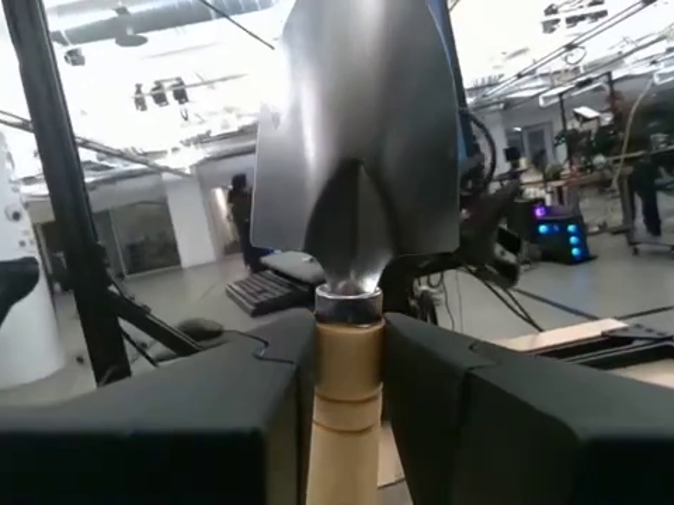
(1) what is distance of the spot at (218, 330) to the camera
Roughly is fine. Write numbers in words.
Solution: eight hundred ninety-six millimetres
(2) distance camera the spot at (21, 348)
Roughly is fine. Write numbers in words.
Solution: three thousand five hundred ninety millimetres
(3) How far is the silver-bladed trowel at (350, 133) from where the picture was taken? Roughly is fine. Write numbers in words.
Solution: ninety millimetres
